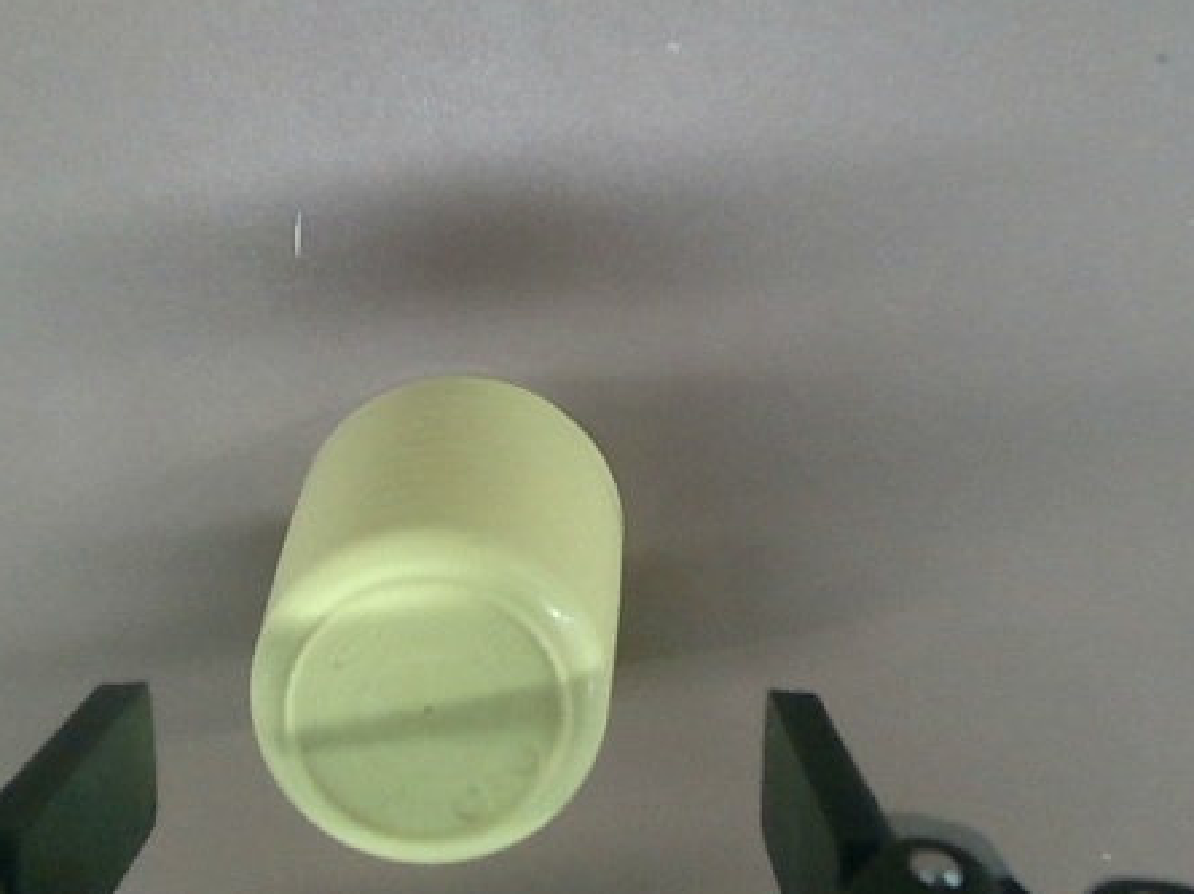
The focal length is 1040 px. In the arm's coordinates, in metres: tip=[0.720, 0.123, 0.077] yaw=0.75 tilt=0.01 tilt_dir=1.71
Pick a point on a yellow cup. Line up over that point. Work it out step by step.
Yellow cup: pixel (438, 659)
Going straight down, the gripper lands at: (469, 715)
Offset right in the image ≈ -0.004 m
Offset up in the image ≈ 0.012 m
Image right, in the arm's axes = (cos(yaw), sin(yaw)) = (cos(0.75), sin(0.75)) = (0.732, 0.682)
Image up, in the arm's axes = (-sin(yaw), cos(yaw)) = (-0.682, 0.732)
Move = offset right × image right + offset up × image up = -0.004 × (0.732, 0.682) + 0.012 × (-0.682, 0.732) = (-0.011, 0.006) m
Target = tip + move = (0.720, 0.123) + (-0.011, 0.006) = (0.709, 0.129) m
Length of the move = √((-0.011)² + 0.006²) = 0.013 m
Lined up before the move (within 0.02 m)? 0.013 < 0.02, so yes
